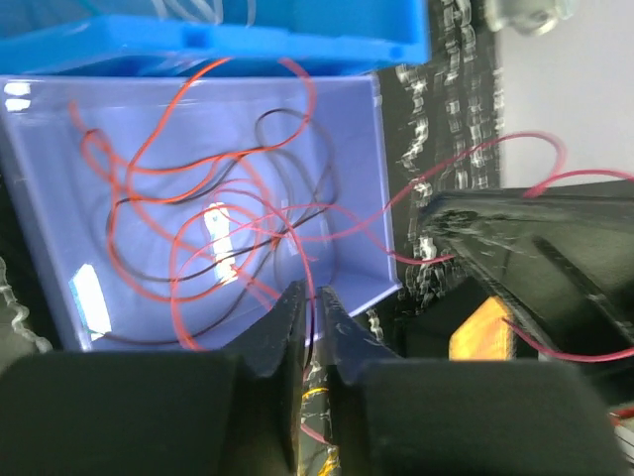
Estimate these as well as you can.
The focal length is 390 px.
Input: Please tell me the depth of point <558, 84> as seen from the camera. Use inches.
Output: 23.9 in.
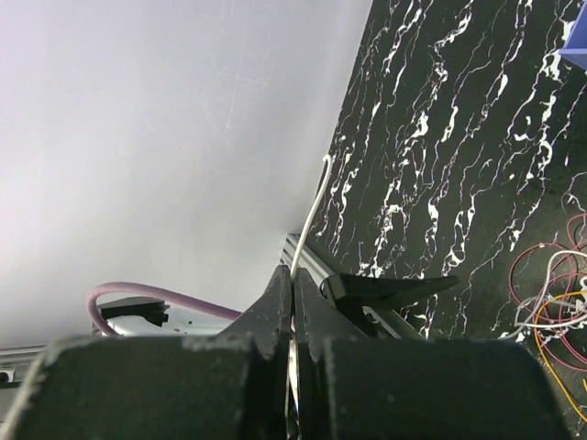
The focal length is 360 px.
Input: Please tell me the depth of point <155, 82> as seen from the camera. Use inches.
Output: 25.6 in.
